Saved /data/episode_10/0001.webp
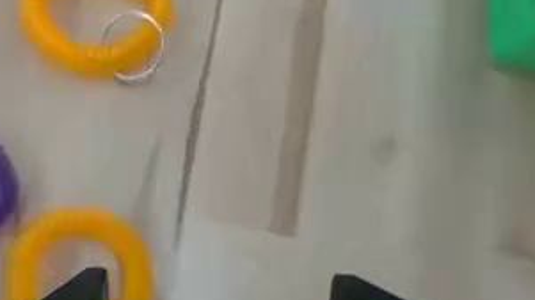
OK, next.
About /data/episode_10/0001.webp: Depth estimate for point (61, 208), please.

The image puts point (61, 208) at a depth of 189 millimeters.

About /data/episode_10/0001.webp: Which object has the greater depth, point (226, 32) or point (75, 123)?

When point (226, 32) and point (75, 123) are compared by camera distance, the farther is point (226, 32).

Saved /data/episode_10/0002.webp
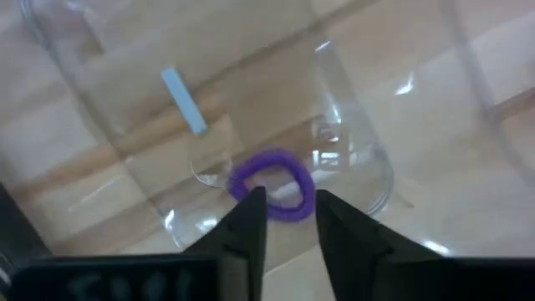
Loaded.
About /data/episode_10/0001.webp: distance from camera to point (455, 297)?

Measured from the camera, point (455, 297) is 236 millimeters away.

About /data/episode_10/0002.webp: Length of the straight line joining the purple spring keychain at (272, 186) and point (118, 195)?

Between the purple spring keychain at (272, 186) and point (118, 195), the distance is 99 millimeters.

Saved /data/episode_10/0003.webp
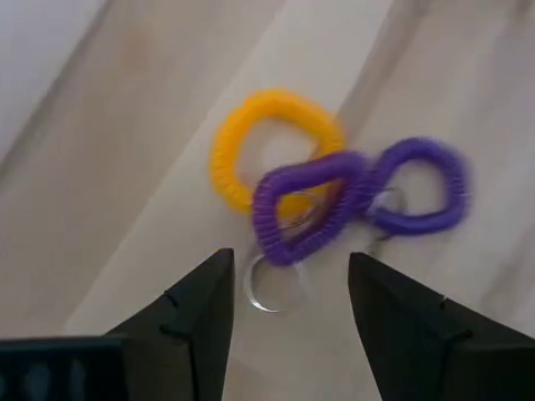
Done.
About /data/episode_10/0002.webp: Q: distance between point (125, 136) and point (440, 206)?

distance from point (125, 136) to point (440, 206) is roughly 213 millimeters

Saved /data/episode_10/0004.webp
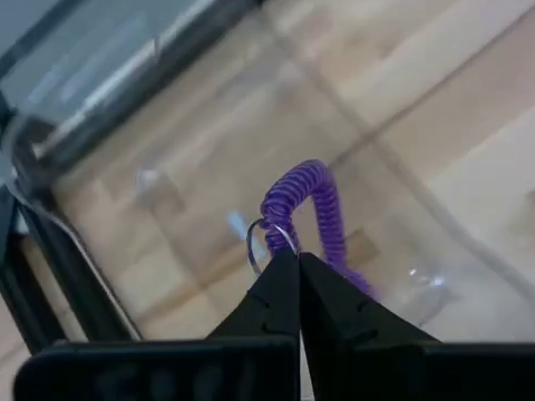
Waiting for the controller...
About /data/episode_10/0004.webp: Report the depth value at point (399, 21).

Looking through the camera, point (399, 21) is about 263 millimeters away.

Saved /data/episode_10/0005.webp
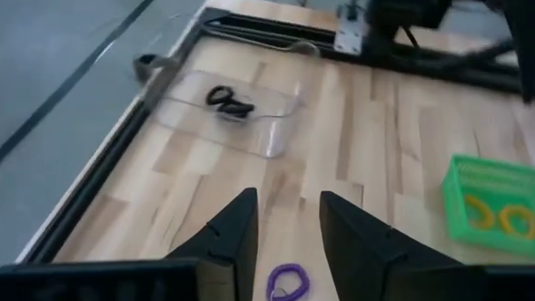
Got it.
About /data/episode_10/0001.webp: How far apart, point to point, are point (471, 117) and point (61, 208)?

The 3D distance between point (471, 117) and point (61, 208) comes to 175 millimeters.

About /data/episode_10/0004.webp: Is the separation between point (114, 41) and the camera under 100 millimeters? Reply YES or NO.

NO

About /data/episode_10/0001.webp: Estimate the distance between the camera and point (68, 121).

The range from the camera to point (68, 121) is 198 millimeters.

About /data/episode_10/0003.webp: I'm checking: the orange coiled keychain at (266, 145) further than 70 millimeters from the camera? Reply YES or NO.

YES

